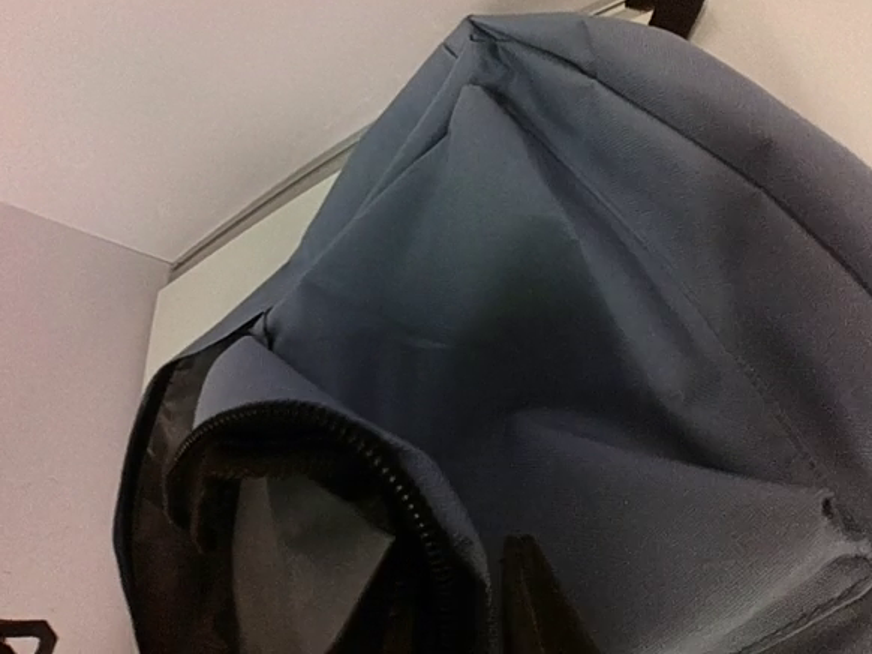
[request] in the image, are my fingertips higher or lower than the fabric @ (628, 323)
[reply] The fingertips are lower in the image.
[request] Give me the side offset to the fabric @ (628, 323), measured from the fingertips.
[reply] Should be 6.5 cm right.
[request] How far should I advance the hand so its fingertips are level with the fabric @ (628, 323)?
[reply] Around 12.1 cm forward.
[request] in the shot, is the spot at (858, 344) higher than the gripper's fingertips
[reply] Yes.
